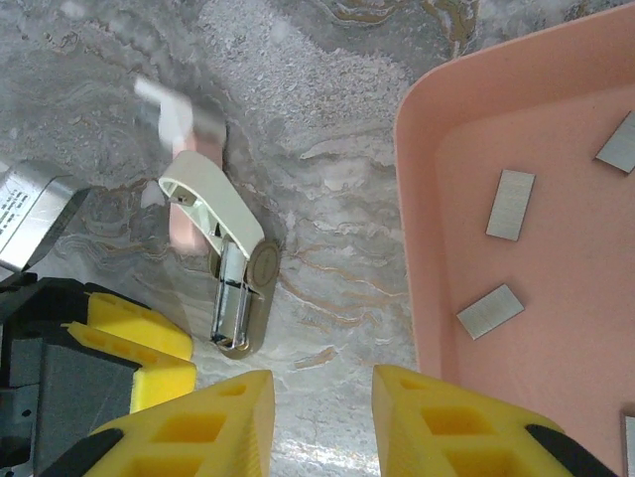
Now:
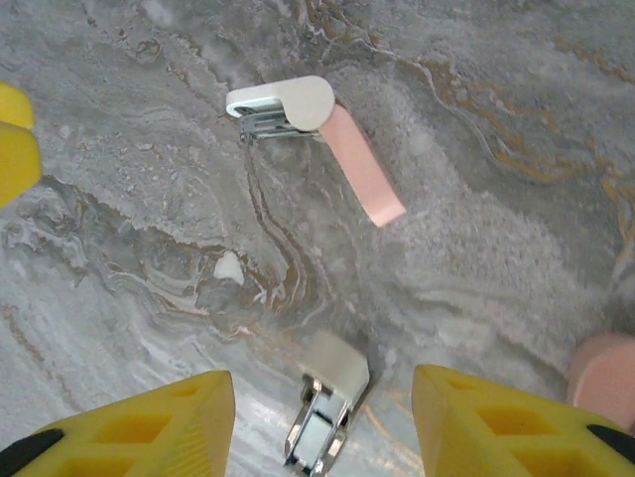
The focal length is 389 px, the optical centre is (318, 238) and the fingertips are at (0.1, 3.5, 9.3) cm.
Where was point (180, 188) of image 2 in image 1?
[106, 143]
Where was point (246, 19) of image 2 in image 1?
out of view
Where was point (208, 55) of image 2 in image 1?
[114, 27]
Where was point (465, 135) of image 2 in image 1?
[313, 10]
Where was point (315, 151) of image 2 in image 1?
[203, 70]
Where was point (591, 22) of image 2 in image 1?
out of view
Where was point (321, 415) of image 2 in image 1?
[231, 284]
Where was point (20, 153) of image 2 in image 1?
out of view
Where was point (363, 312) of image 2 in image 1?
[261, 189]
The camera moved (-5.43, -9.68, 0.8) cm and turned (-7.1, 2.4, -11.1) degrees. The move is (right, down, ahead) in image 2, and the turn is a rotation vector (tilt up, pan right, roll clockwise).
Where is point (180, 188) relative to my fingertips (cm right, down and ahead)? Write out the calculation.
In image 1: (106, 143)
Lens distortion: small
With the camera's turn undone = (106, 143) rotated by (7.1, -2.4, 11.1) degrees = (103, 43)
Shift in y = 43 − 188 = -145 px
Pixels from centre = 43 − 238 = -195 px
Depth = (focal length × move down − pixels from centre × move ahead) / shift = (389 × (-9.68) − (-195) × 0.8) / (-145) = (-3765.52 − (-156)) / (-145) = -3609.52 / (-145) = 24.9 cm
Right of the camera = (x − centre x) × depth / focal length = (180 − 318) × 24.9 / 389 = -8.8 cm
Down from the camera = (y − centre y) × depth / focal length = (188 − 238) × 24.9 / 389 = -3.2 cm
From the fingertips = (right, down, depth) − fingertips = (-8.8, -3.2, 24.9) − (0.1, 3.5, 9.3) = (-8.9, -6.7, 15.6) cm
Between the fingers? no
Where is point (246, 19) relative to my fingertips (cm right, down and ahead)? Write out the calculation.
In image 1: out of view, so can't triangulate
Depth by eye ≈ 23.0 cm
Right of the camera ≈ -4.3 cm
Down from the camera ≈ -13.1 cm
From the fingertips = (right, down, depth) − fingertips = (-4.3, -13.1, 23.0) − (0.1, 3.5, 9.3) = (-4.4, -16.6, 13.7) cm
Between the fingers? no
